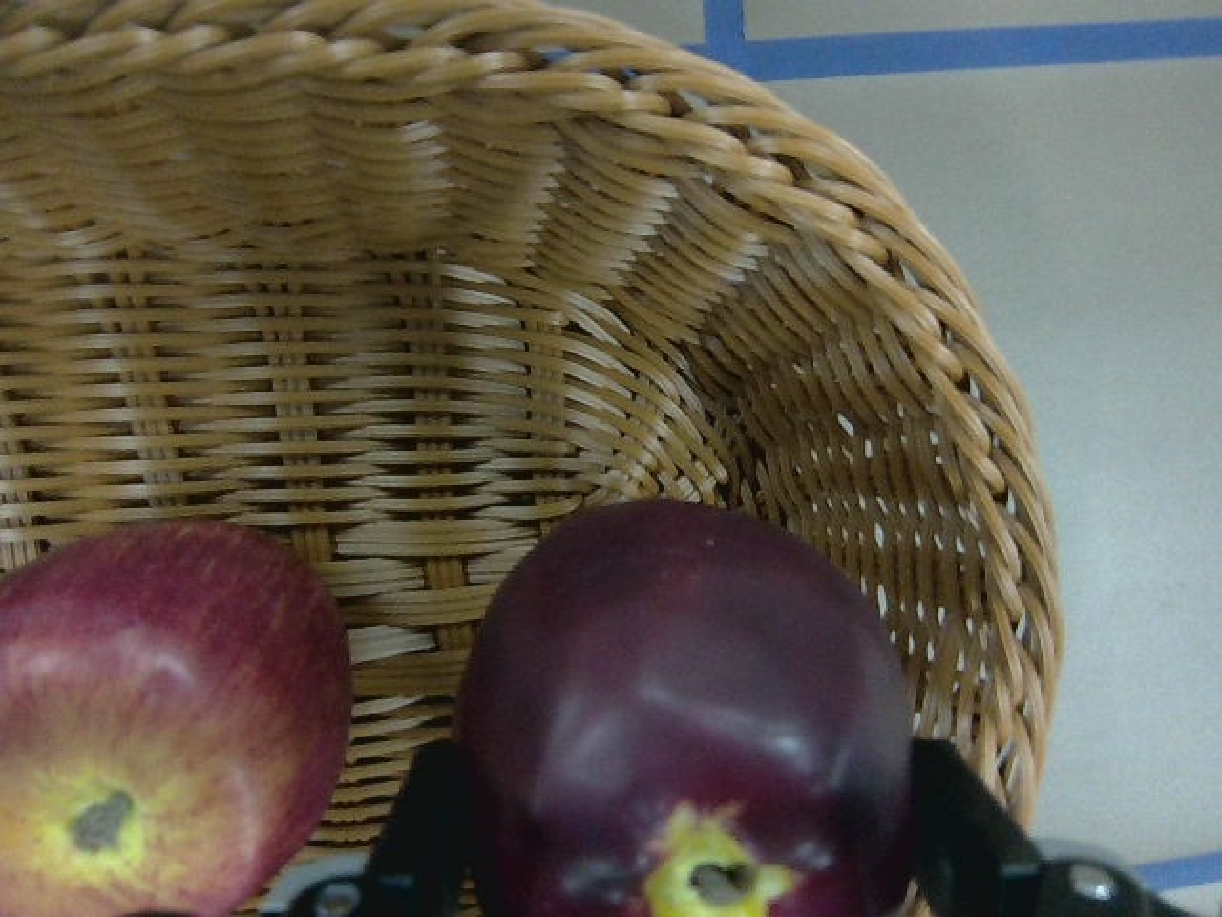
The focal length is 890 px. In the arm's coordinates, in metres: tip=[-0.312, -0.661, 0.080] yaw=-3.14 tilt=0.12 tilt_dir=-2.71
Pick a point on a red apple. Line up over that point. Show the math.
Red apple: pixel (176, 669)
Where the gripper would land: (680, 778)
Offset right in the picture ≈ -0.085 m
Offset up in the picture ≈ 0.025 m
Picture right, in the arm's axes = (cos(yaw), sin(yaw)) = (cos(-3.14), sin(-3.14)) = (-1.000, -0.002)
Picture up, in the arm's axes = (-sin(yaw), cos(yaw)) = (0.002, -1.000)
Move = offset right × picture right + offset up × picture up = -0.085 × (-1.000, -0.002) + 0.025 × (0.002, -1.000) = (0.085, -0.025) m
New position = tip + move = (-0.312, -0.661) + (0.085, -0.025) = (-0.227, -0.686) m
Distance to move = √(0.085² + (-0.025)²) = 0.089 m
Lined up before the move (within 0.02 m)? 0.089 ≥ 0.02, so no
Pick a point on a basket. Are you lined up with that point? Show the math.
Basket: pixel (388, 285)
Where the gripper would land: (680, 778)
Offset right in the picture ≈ -0.057 m
Offset up in the picture ≈ 0.097 m
Picture right, in the arm's axes = (cos(yaw), sin(yaw)) = (cos(-3.14), sin(-3.14)) = (-1.000, -0.002)
Picture up, in the arm's axes = (-sin(yaw), cos(yaw)) = (0.002, -1.000)
Move = offset right × picture right + offset up × picture up = -0.057 × (-1.000, -0.002) + 0.097 × (0.002, -1.000) = (0.057, -0.097) m
New position = tip + move = (-0.312, -0.661) + (0.057, -0.097) = (-0.255, -0.758) m
Distance to move = √(0.057² + (-0.097)²) = 0.113 m
Lined up (within 0.02 m)? 0.113 ≥ 0.02, so no
